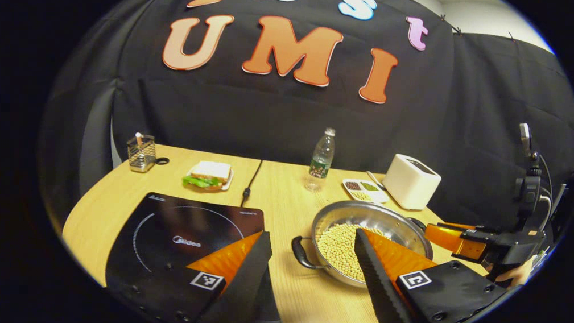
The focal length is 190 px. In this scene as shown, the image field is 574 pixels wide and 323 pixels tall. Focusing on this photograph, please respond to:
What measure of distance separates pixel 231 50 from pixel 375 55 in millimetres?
592

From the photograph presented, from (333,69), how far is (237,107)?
42.5 cm

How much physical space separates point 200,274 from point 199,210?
12.19 inches

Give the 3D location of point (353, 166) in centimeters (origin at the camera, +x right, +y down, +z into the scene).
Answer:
(32.9, 3.3, 86.0)

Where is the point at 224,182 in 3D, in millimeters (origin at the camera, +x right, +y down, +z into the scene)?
(-189, 74, 529)

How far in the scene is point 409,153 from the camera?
0.735 m

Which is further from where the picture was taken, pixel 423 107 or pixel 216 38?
pixel 423 107

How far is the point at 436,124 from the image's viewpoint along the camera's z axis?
0.657 metres

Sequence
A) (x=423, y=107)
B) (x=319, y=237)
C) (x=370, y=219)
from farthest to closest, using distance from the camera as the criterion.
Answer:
(x=423, y=107) → (x=370, y=219) → (x=319, y=237)

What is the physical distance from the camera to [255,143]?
78.4 centimetres

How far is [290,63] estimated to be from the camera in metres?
0.616

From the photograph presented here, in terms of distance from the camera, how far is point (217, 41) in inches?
21.35

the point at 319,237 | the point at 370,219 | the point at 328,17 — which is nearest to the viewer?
the point at 319,237

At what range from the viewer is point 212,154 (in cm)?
73.7

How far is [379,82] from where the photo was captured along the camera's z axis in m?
0.641

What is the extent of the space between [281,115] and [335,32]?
0.468 metres

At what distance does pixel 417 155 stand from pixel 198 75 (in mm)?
1067

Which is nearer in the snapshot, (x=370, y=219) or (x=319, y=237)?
(x=319, y=237)

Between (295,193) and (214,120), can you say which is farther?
(214,120)

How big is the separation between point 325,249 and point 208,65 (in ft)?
2.636

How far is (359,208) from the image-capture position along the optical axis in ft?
1.381

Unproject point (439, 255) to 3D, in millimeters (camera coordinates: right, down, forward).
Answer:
(419, 320, 313)

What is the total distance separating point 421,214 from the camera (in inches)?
19.95
